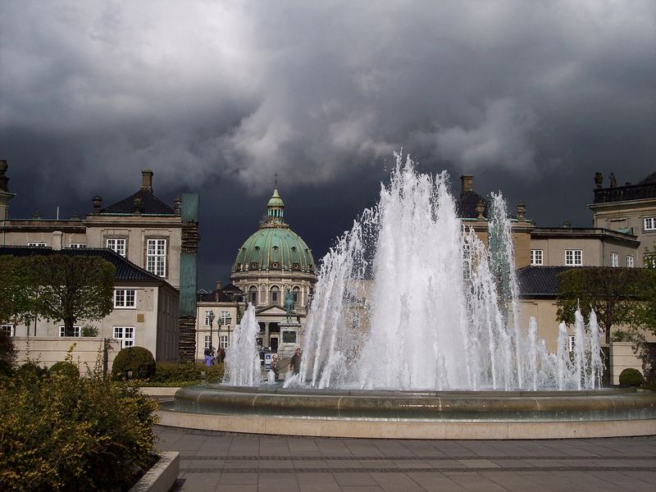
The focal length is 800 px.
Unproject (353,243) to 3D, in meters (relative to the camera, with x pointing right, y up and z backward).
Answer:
(0.95, 0.08, -29.52)

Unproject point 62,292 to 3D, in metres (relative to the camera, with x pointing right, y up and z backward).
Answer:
(-14.44, -2.52, -43.56)

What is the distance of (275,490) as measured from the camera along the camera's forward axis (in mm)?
10312

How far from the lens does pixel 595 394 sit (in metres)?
17.6

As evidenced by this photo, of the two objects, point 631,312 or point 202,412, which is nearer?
point 202,412

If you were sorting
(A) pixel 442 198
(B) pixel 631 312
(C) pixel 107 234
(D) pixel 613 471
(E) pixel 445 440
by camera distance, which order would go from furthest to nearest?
1. (C) pixel 107 234
2. (B) pixel 631 312
3. (A) pixel 442 198
4. (E) pixel 445 440
5. (D) pixel 613 471

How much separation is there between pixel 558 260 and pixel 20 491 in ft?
248

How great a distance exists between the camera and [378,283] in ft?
85.1

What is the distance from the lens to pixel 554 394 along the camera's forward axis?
678 inches

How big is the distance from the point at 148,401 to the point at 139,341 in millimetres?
49358

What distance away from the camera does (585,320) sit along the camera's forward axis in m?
48.9

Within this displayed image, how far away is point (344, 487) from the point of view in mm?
10531

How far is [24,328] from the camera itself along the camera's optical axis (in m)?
52.0

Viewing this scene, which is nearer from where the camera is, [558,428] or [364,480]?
[364,480]

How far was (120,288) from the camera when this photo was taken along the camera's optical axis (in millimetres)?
57500

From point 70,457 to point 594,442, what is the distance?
37.0 ft

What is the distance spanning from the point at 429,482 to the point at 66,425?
5.31 m

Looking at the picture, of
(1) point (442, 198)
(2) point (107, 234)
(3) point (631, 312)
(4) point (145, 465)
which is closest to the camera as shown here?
(4) point (145, 465)

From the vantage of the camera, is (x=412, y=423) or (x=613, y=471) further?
(x=412, y=423)

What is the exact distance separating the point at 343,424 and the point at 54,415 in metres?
8.45

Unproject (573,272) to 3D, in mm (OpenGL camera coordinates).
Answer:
(14740, -1600, -48031)

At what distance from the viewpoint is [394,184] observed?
91.3 feet

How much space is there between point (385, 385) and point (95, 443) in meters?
14.5
